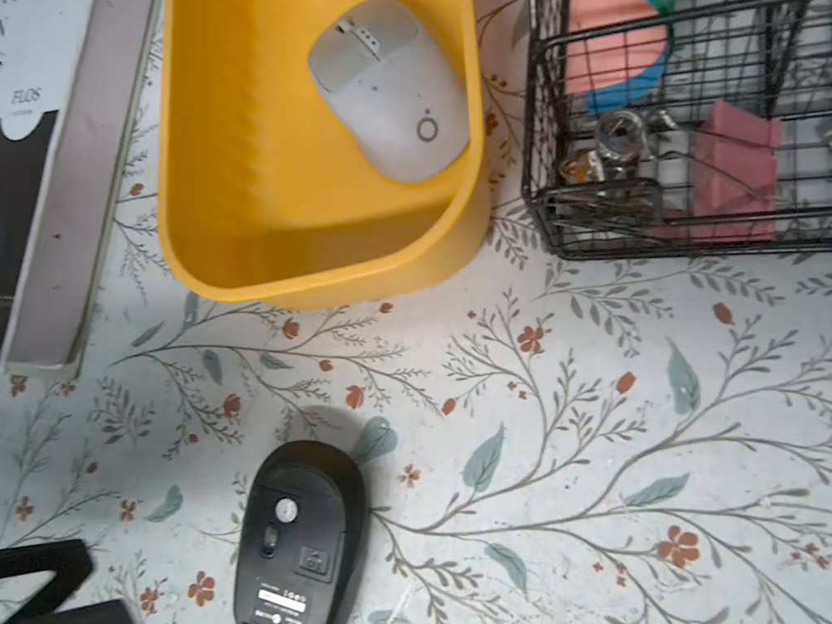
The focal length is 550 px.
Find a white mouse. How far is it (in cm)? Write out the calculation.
Position in the image: (386, 80)
Edges: (340, 19), (449, 164)
Size in the image = √((449 − 340)² + (164 − 19)²) = 181 px
Actual size ≈ 9.6 cm
Distance from the camera = focal length × actual size ÷ size in the image = 550 × 9.6 ÷ 181 = 29.2 cm
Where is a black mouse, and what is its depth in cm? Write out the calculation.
Position in the image: (304, 524)
Edges: (239, 542), (357, 562)
Size in the image = √((357 − 239)² + (562 − 542)²) = 120 px
Actual size ≈ 5.9 cm
Distance from the camera = focal length × actual size ÷ size in the image = 550 × 5.9 ÷ 120 = 27.0 cm
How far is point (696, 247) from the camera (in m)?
0.250
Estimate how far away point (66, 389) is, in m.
0.358
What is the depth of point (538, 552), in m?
0.254
